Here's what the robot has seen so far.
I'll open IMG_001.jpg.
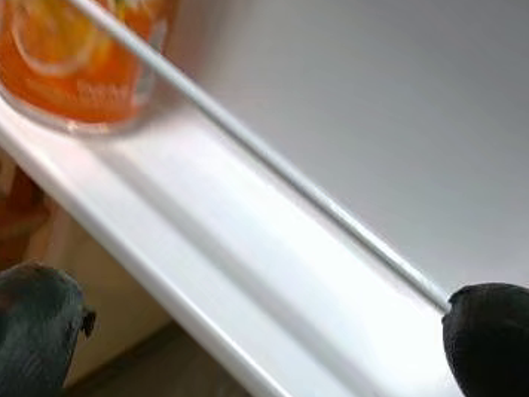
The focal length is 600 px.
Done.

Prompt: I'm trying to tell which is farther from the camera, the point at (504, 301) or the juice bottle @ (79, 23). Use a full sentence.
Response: Given the point at (504, 301) and the juice bottle @ (79, 23), the farther one from the lens is the juice bottle @ (79, 23).

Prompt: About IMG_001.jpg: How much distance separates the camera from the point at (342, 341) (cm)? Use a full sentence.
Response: From the look of it, the point at (342, 341) is 19.2 cm from the camera.

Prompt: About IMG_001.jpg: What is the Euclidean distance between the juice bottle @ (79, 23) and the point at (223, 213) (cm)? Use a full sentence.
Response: In the real scene, the juice bottle @ (79, 23) and the point at (223, 213) are separated by 7.9 cm, point to point.

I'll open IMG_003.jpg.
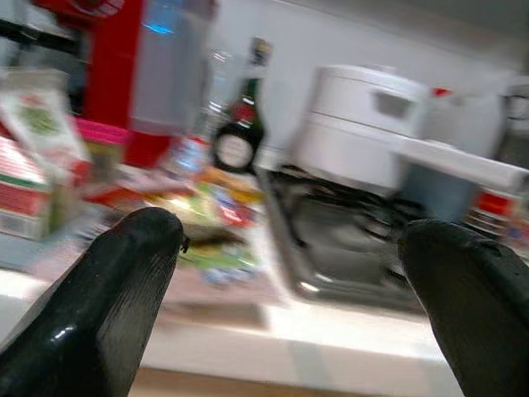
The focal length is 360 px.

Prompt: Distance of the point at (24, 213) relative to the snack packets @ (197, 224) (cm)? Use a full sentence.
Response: The snack packets @ (197, 224) and the point at (24, 213) are 11.8 cm apart.

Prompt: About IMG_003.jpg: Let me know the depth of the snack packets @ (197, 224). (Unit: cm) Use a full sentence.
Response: The snack packets @ (197, 224) have a depth from the camera of 24.1 cm.

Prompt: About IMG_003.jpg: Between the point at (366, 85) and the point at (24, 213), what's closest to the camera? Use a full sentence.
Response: Measured from the camera, the closer of the point at (366, 85) and the point at (24, 213) is the point at (24, 213).

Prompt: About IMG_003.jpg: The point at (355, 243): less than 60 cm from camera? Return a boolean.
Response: True

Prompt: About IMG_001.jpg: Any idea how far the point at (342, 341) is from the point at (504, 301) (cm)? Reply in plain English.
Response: Straight-line distance, the point at (342, 341) to the point at (504, 301): 10.7 cm.

